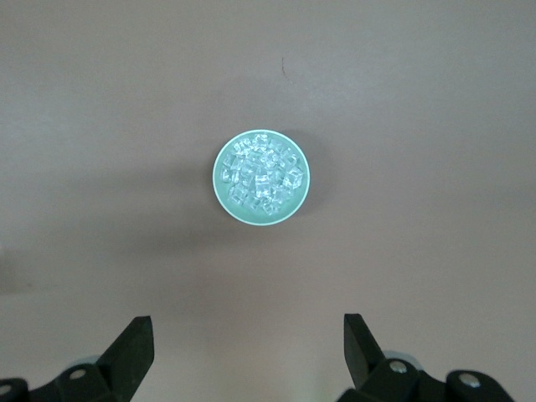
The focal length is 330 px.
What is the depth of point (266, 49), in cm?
45.3
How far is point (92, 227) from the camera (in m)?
0.52
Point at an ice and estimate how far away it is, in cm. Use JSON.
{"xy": [260, 178], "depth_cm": 46.7}
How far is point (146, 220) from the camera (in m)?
0.52
